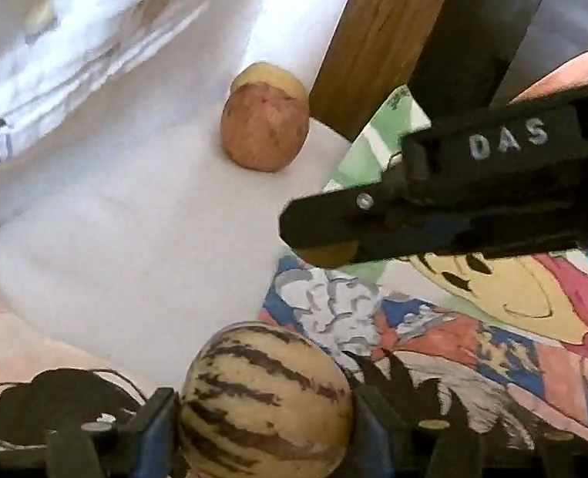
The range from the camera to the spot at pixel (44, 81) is 198 mm.
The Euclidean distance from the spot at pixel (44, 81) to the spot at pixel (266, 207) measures 195 mm.
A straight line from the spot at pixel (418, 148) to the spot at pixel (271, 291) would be 166 mm long.
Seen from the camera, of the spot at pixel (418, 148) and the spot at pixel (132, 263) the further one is the spot at pixel (132, 263).
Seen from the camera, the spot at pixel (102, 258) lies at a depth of 266 mm.
